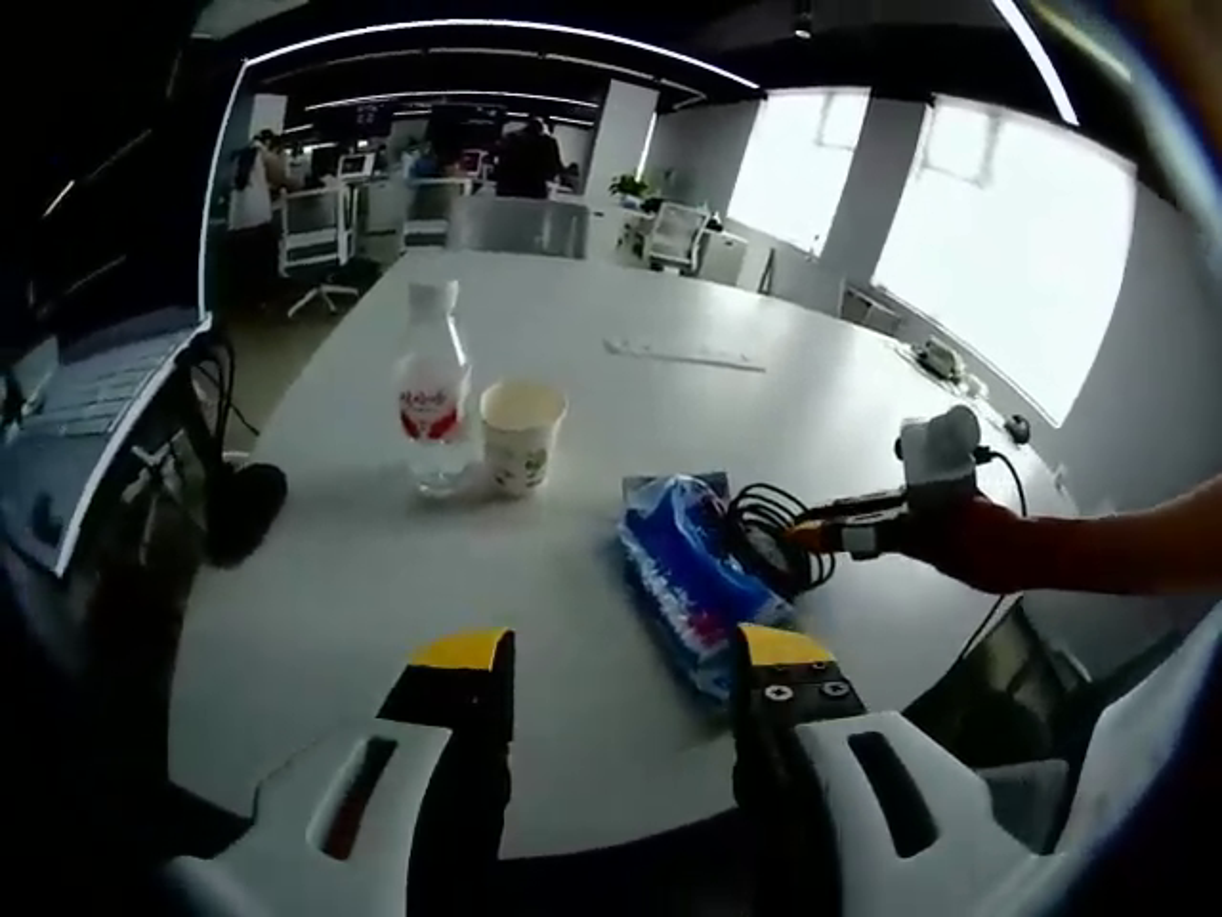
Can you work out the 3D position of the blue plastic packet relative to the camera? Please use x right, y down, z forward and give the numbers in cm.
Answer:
(5.1, 9.6, 26.6)
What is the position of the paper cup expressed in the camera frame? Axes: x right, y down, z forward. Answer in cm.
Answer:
(-8.7, -3.6, 32.9)
